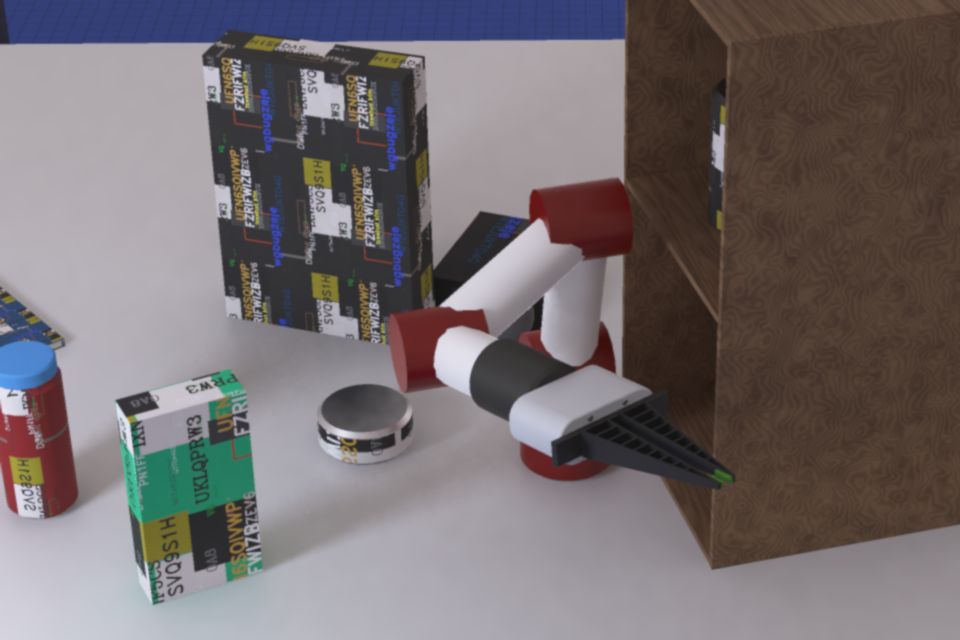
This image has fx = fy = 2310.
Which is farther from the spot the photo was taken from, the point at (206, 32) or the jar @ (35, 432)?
point at (206, 32)
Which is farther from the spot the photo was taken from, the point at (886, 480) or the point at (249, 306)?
point at (249, 306)
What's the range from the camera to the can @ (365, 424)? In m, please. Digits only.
2.04
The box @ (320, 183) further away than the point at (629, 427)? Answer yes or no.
yes
